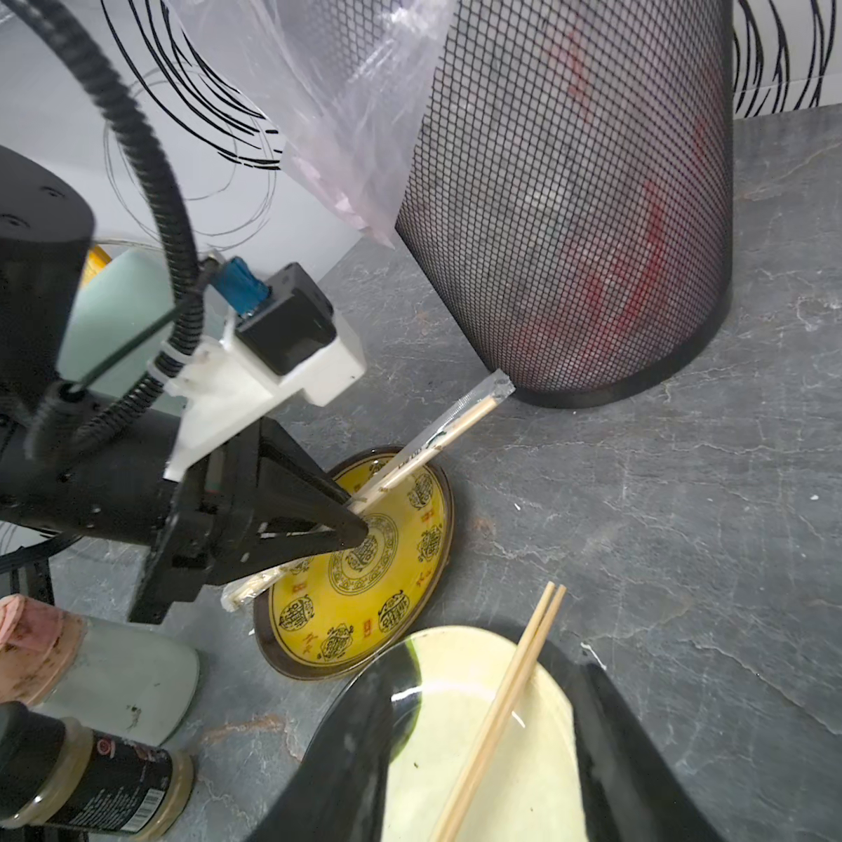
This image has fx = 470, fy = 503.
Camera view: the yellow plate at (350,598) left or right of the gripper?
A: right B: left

B

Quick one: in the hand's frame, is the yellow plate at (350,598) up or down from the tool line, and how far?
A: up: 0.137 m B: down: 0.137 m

B

